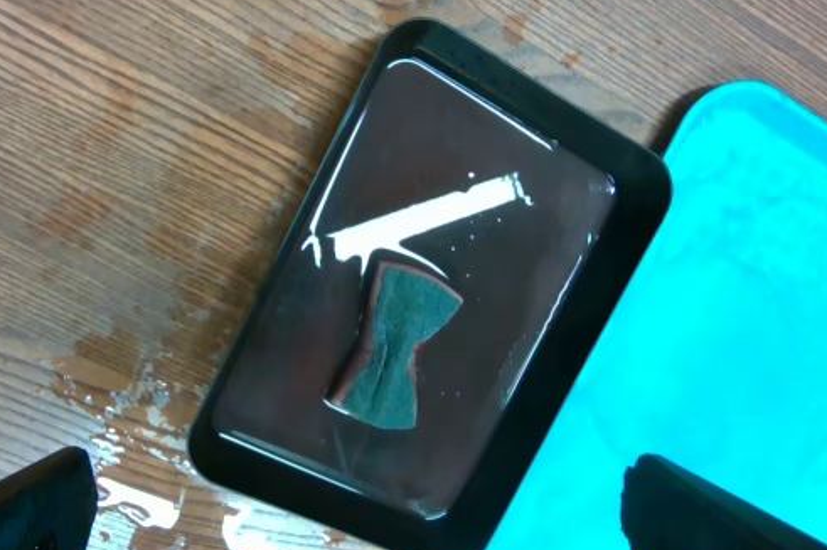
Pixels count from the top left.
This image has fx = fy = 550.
Operator: How much lateral travel brings the tool tip in line with the green scouring sponge? Use a full sentence.
Robot: The horizontal offset in the image from the tool tip to the green scouring sponge is 3.0 cm right.
Operator: What advance is still needed to bring the fingertips level with the green scouring sponge? Use a full sentence.
Robot: Measured along the approach axis, the fingertips are short of the green scouring sponge by 20.1 cm.
